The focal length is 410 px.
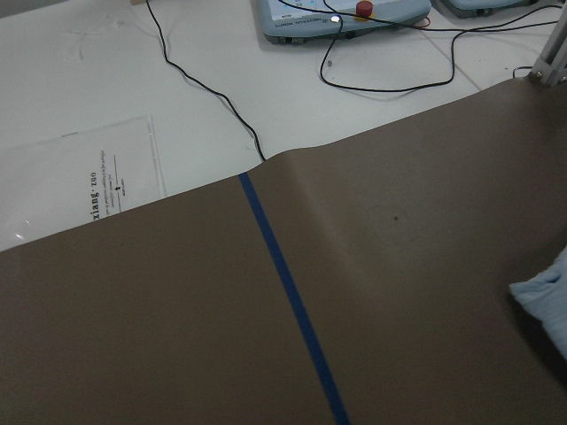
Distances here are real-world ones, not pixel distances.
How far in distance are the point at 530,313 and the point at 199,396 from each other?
27.6cm

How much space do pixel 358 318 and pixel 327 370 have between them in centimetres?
5.1

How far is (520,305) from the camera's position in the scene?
34.7 centimetres

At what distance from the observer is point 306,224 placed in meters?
0.401

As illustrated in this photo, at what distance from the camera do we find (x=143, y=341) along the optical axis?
0.347m

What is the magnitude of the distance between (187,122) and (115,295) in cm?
34.1

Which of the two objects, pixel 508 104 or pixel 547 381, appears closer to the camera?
pixel 547 381

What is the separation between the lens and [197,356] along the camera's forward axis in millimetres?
338

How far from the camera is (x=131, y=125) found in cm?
63.8

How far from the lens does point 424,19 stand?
746mm

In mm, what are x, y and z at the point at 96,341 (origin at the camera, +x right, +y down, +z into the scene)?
(-159, 107, 349)

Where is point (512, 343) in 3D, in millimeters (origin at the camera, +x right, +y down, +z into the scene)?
(183, 104, 330)

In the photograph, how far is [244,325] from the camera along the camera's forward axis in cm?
35.0

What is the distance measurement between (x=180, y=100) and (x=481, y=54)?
0.506 m

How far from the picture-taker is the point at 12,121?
0.658 metres

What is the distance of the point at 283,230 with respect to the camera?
399 mm

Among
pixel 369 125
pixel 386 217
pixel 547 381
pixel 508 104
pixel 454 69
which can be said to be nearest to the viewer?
pixel 547 381

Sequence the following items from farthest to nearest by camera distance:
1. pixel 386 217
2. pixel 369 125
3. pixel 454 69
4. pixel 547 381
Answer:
pixel 454 69 > pixel 369 125 > pixel 386 217 > pixel 547 381

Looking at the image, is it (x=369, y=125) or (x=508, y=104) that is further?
(x=369, y=125)

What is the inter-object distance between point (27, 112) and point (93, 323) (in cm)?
47.8

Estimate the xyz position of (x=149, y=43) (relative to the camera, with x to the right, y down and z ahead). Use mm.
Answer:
(-247, -314, 756)

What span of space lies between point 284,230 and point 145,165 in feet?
0.950
